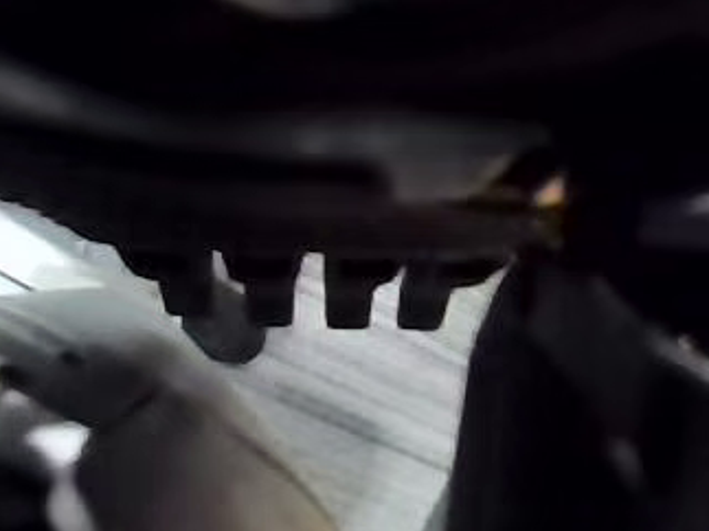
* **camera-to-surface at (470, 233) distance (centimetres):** 6.6
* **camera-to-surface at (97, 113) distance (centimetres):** 5.3
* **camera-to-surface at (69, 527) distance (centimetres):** 10.3
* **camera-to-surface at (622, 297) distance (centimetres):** 5.2
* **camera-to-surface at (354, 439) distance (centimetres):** 60.1
